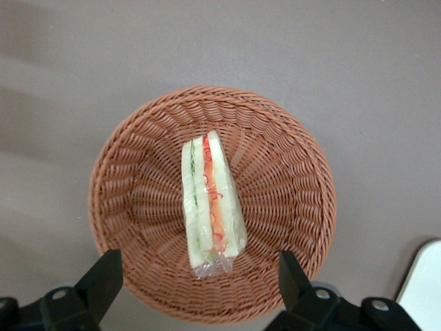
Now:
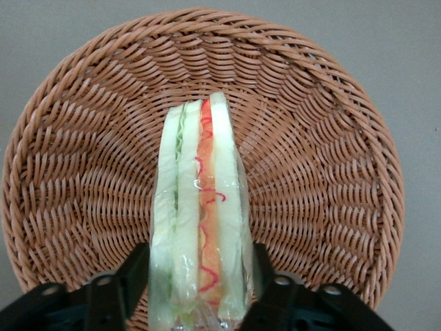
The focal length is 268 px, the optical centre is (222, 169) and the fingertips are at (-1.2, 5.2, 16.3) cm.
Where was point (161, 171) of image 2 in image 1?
[184, 184]
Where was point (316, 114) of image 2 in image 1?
[275, 136]
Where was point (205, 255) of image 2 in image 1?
[215, 227]
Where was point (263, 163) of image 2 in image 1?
[247, 170]
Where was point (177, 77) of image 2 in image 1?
[185, 122]
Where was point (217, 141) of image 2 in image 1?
[214, 163]
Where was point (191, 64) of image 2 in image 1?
[193, 114]
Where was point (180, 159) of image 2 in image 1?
[194, 176]
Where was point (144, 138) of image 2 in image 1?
[168, 163]
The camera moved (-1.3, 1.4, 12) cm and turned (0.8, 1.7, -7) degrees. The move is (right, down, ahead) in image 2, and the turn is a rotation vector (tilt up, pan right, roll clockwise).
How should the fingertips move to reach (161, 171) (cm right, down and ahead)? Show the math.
In image 1: (184, 184)
Lens distortion: small
With the camera's turn undone = (184, 184) rotated by (-0.8, -1.7, 7) degrees = (174, 183)
Parallax in x = 174 - 161 = 13 px
Pixels from centre = 174 - 222 = -48 px
Depth = (focal length * move right - pixels from centre * move ahead) / parallax = (268 * (-1.3) - (-48) * 12) / 13 = (-348.4 - (-576)) / 13 = 227.6 / 13 = 17.5 cm
Right of the camera = (x - centre x) * depth / focal length = (161 - 222) * 17.5 / 268 = -4.0 cm
Down from the camera = (y - centre y) * depth / focal length = (171 - 169) * 17.5 / 268 = 0.1 cm
From the fingertips = (right, down, depth) - fingertips = (-4.0, 0.1, 17.5) - (-1.2, 5.2, 16.3) = (-2.8, -5.1, 1.2) cm
Would the fingertips close on that exact spot? no
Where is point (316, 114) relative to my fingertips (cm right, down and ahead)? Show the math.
In image 1: (275, 136)
Lens distortion: small
With the camera's turn undone = (275, 136) rotated by (-0.8, -1.7, 7) degrees = (270, 146)
Parallax in x = 270 - 316 = -46 px
Pixels from centre = 270 - 222 = 48 px
Depth = (focal length * move right - pixels from centre * move ahead) / parallax = (268 * (-1.3) - 48 * 12) / (-46) = (-348.4 - 576) / (-46) = -924.4 / (-46) = 20.1 cm
Right of the camera = (x - centre x) * depth / focal length = (316 - 222) * 20.1 / 268 = 7.1 cm
Down from the camera = (y - centre y) * depth / focal length = (114 - 169) * 20.1 / 268 = -4.1 cm
From the fingertips = (right, down, depth) - fingertips = (7.1, -4.1, 20.1) - (-1.2, 5.2, 16.3) = (8.3, -9.3, 3.8) cm
Would the fingertips close on that exact spot? no
